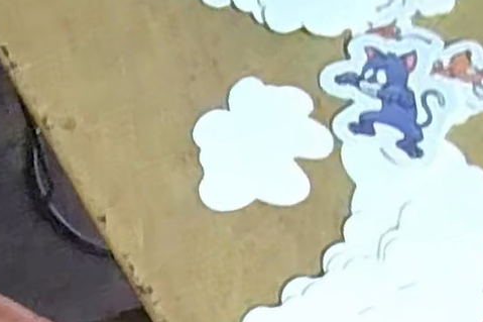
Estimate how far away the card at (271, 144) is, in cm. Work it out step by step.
Edges: (193, 139), (333, 139)
Real size ≈ 5.9 cm
Size in the image = 333 - 193 = 140 px
Focal length ≈ 730 px
Depth = focal length · real size / size in the image = 730 · 5.9 / 140 = 30.8 cm
